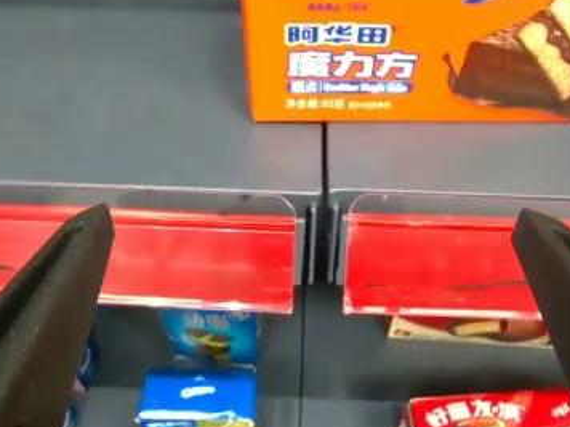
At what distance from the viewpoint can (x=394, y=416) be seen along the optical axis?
542mm

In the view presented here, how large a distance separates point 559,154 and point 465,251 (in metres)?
0.058

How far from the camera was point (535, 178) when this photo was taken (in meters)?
0.200

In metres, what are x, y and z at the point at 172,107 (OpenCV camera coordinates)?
(-0.050, -0.046, 0.232)

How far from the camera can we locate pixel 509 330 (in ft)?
1.873

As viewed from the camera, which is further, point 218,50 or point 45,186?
point 218,50

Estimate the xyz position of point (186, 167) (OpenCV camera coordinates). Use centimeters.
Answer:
(-3.9, -1.8, 20.7)

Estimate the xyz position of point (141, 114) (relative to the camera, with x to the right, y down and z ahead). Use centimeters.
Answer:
(-6.2, -4.3, 22.9)

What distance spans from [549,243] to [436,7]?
110mm

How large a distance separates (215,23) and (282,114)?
3.54 inches

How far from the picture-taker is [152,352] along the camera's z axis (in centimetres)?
58.2

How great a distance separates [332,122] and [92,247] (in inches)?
5.42

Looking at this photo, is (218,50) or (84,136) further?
(218,50)

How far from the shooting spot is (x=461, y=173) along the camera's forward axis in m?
0.202

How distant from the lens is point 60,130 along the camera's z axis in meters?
0.223

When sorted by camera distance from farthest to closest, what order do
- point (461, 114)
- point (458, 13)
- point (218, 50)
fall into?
1. point (218, 50)
2. point (461, 114)
3. point (458, 13)

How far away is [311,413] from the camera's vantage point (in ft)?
1.792

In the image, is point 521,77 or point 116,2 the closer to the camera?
point 521,77

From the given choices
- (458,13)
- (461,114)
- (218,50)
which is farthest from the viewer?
(218,50)

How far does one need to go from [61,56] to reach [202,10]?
3.06 inches

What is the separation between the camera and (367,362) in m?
0.581

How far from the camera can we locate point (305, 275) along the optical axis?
21.2 cm

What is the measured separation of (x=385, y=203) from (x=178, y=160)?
0.083m
